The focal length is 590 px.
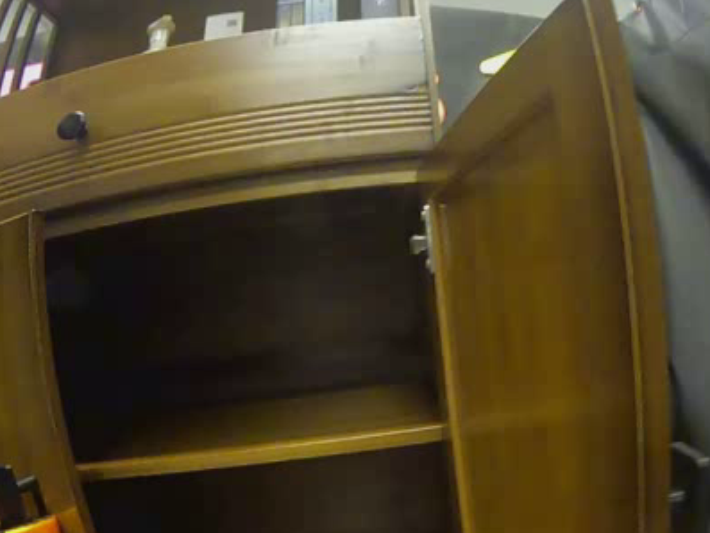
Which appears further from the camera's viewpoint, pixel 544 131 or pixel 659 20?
pixel 659 20

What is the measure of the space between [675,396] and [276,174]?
37.24 inches

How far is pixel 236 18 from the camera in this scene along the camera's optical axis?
2.201 ft

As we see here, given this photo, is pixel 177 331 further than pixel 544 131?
Yes

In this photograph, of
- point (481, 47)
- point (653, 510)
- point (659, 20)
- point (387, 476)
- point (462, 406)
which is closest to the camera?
point (653, 510)

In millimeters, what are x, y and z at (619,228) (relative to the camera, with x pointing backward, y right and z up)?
(-147, 71, 15)

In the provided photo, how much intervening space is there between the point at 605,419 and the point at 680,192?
1.05 metres

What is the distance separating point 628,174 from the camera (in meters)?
0.14

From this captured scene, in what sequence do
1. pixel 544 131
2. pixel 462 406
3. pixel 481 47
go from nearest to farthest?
pixel 544 131
pixel 462 406
pixel 481 47

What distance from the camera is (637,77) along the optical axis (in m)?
1.15

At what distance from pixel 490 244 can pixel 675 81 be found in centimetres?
103.2

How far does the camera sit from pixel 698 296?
0.96 metres

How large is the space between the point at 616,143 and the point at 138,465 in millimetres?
427

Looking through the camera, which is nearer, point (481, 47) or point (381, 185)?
point (381, 185)

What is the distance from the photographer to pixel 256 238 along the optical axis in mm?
761

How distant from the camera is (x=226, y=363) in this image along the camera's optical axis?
0.75 m

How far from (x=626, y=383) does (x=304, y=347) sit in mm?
628

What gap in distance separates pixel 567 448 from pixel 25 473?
0.42m

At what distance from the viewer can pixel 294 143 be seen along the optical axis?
1.401 ft

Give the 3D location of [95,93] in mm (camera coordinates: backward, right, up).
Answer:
(-444, -226, 178)

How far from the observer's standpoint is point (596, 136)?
155 millimetres

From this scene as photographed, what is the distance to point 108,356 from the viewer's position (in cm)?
74.7

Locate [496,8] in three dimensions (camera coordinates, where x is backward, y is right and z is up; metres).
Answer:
(-1.332, 0.306, 0.775)
